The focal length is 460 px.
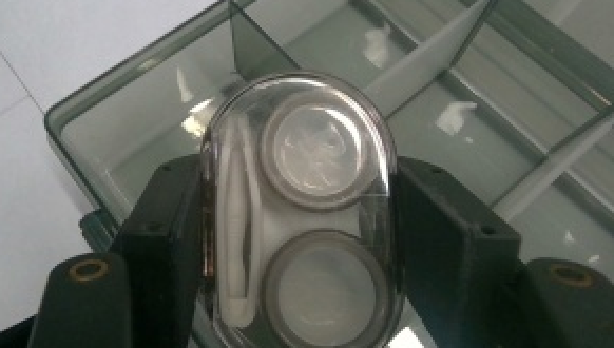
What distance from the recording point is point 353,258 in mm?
81

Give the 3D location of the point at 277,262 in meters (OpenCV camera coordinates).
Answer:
(-0.005, 0.015, 0.079)

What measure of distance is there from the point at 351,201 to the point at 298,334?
2.5cm

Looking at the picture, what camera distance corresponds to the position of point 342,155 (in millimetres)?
85

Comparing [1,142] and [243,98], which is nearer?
[243,98]

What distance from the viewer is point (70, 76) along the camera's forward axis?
6.58 inches

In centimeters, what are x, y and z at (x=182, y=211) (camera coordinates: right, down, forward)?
(-2.1, 0.6, 7.4)

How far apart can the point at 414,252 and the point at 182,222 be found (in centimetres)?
4.2

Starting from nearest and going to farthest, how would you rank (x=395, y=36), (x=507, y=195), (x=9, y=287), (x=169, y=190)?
(x=169, y=190) → (x=9, y=287) → (x=507, y=195) → (x=395, y=36)

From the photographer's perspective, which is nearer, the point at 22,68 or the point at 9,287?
the point at 9,287

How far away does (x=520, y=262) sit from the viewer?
7.2 cm

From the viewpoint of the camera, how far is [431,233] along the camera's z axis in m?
0.08

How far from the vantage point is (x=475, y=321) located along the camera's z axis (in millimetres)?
74

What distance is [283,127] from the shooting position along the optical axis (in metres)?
0.08

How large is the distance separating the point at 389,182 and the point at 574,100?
12.1 cm

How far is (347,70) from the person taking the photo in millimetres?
175

